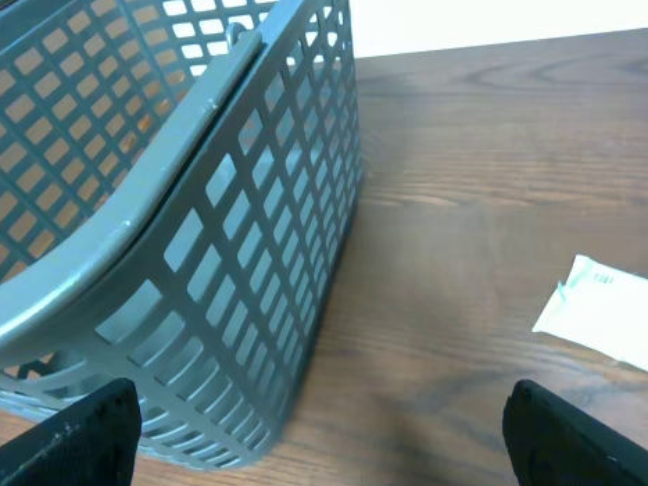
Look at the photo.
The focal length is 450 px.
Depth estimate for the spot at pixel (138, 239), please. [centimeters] It's 14.7 centimeters away.
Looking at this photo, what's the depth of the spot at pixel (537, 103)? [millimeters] It's 562 millimeters away.
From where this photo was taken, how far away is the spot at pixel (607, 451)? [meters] That's 0.062 meters.
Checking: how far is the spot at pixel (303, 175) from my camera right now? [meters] 0.303 meters or so.
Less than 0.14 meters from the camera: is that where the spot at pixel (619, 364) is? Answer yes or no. No
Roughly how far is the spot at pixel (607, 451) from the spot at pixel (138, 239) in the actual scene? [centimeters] Around 13.5 centimeters, point to point.
